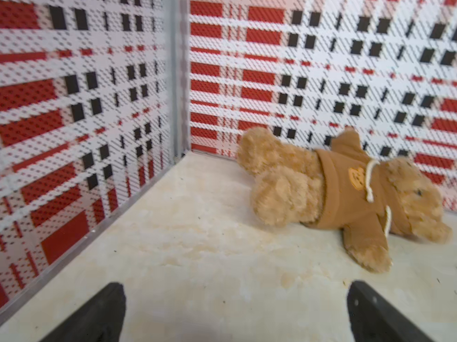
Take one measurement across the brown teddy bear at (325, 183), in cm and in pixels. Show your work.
True span ≈ 30.5 cm
Edge pixels: (239, 145), (449, 239)
Apparent span = √((449 − 239)² + (239 − 145)²) = 230 px
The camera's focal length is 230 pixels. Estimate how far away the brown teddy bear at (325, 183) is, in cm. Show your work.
Depth = focal length × true span / apparent span = 230 × 30.5 / 230 = 30.5 cm
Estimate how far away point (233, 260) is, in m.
0.296
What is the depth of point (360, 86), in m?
0.437
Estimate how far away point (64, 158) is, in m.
0.306
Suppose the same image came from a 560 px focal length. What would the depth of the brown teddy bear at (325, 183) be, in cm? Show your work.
Depth = focal length × true span / apparent span = 560 × 30.5 / 230 = 74.3 cm
